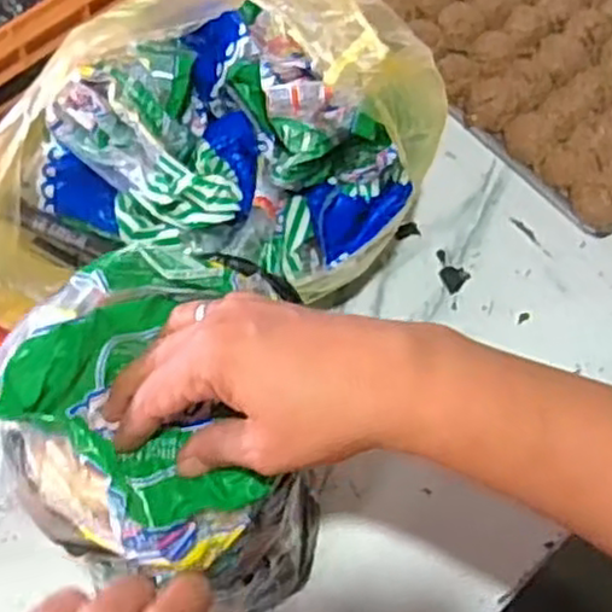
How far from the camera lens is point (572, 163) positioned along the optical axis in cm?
70.4

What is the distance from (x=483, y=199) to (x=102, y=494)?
449mm

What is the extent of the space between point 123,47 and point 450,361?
346mm

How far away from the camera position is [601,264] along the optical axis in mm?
683

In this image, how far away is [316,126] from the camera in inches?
22.39

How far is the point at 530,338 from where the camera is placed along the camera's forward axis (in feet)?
2.136

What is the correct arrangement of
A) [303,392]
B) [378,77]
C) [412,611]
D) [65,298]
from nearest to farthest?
[303,392] → [65,298] → [378,77] → [412,611]

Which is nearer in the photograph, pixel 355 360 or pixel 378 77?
pixel 355 360

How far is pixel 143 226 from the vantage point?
0.590 meters

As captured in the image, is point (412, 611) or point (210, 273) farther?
point (412, 611)

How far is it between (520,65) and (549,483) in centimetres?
52.9

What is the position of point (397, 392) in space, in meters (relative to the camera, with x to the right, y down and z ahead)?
(0.035, 0.032, 0.324)

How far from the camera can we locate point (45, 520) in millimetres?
381

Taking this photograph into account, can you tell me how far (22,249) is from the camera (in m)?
0.590

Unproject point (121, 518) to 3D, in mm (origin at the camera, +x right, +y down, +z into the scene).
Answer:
(-76, 86, 359)

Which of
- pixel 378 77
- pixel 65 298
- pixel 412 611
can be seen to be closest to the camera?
pixel 65 298

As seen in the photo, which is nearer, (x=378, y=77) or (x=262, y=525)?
(x=262, y=525)

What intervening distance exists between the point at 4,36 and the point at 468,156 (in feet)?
1.275

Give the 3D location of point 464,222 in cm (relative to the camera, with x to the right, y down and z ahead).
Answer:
(13.2, -7.0, 69.8)

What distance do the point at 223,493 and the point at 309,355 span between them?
0.086 metres

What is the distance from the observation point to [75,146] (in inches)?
23.50

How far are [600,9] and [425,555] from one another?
52.6cm

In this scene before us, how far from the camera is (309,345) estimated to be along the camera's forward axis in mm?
331
